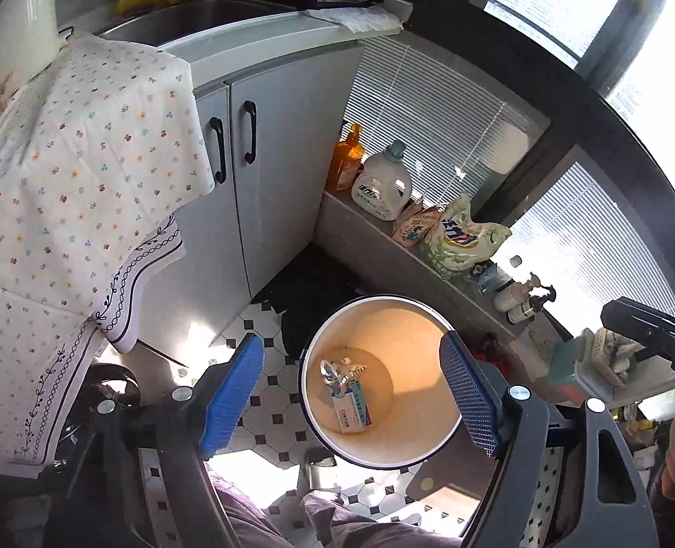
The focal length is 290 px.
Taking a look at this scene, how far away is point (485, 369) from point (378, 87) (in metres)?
0.785

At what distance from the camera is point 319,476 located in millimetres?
786

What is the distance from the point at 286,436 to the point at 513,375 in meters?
0.863

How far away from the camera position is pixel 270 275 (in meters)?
0.981

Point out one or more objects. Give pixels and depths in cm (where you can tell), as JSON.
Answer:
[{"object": "round bin", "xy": [437, 332]}, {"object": "small white-and-blue box", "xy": [353, 411], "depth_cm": 53.1}, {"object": "crumpled foil wrapper", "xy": [338, 369], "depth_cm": 55.8}]

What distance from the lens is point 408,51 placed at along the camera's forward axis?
1.741 ft

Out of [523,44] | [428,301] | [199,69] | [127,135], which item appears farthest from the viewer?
[428,301]

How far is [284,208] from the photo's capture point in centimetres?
72.0

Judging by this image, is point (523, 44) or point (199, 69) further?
point (523, 44)

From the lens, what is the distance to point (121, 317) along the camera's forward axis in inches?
12.46

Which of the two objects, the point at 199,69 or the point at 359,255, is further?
the point at 359,255

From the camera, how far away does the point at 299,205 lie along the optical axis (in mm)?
790

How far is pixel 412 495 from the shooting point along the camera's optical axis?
33.11 inches

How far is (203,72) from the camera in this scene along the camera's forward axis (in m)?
0.239

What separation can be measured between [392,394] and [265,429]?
562 millimetres

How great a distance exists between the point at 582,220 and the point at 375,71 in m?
0.673

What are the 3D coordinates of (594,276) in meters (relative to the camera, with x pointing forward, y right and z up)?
(0.601, 0.752, -0.019)

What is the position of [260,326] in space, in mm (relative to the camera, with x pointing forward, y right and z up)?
(1039, -287, -195)
